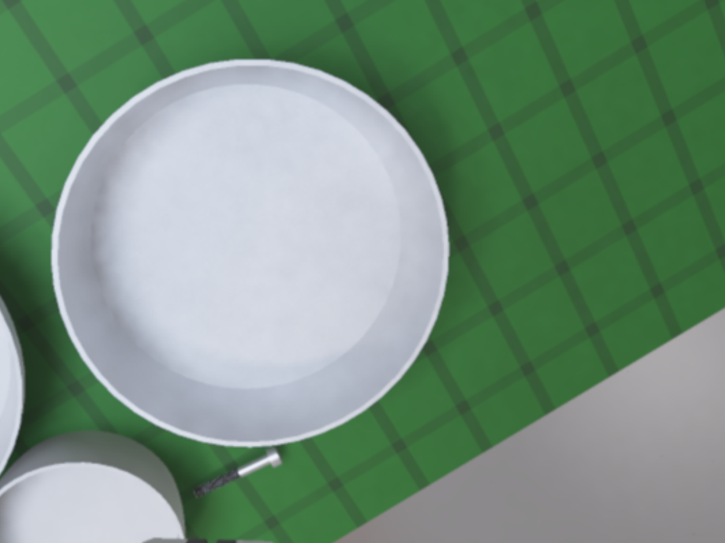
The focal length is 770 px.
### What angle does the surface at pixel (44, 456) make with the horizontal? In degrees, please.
88

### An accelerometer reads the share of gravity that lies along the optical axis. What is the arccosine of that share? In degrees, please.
18

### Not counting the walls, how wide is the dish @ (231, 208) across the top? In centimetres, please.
11.2

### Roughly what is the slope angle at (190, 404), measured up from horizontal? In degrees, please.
80

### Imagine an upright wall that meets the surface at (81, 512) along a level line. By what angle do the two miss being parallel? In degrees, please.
90

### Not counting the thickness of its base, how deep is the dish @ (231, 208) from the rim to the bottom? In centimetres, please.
3.1

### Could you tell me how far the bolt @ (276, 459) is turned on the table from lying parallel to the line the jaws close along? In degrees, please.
26

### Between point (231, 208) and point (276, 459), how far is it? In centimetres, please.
9.1

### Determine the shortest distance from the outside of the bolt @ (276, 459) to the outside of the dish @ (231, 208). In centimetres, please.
2.1

